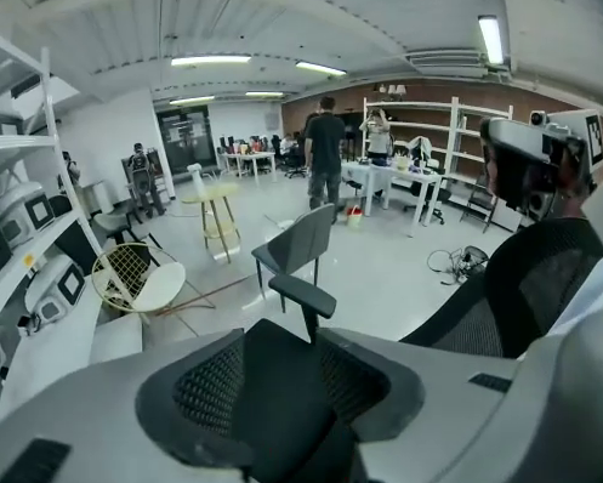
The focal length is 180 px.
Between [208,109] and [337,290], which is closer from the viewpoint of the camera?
[337,290]

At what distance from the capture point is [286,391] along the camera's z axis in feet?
1.470

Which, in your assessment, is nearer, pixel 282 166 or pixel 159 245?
pixel 159 245

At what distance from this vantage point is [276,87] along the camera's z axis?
5.033 metres

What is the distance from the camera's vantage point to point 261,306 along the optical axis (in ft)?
4.608

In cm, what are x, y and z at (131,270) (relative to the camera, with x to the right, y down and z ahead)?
(-136.9, 23.3, 112.5)

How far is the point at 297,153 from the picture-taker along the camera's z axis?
546.4 centimetres

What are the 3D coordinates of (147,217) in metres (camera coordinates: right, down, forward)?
(-3.232, -0.513, 3.097)

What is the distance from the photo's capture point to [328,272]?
1.750 meters

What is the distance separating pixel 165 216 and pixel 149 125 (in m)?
2.372

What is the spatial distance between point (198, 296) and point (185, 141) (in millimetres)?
6155

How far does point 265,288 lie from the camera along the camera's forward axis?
157.7cm

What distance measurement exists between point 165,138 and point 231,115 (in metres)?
2.436

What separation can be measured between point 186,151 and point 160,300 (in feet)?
21.150

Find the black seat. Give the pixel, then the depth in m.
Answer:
(286,398), 0.429 m

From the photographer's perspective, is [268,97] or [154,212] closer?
[154,212]

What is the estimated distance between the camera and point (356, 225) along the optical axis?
2457 millimetres

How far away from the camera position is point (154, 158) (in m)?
3.311
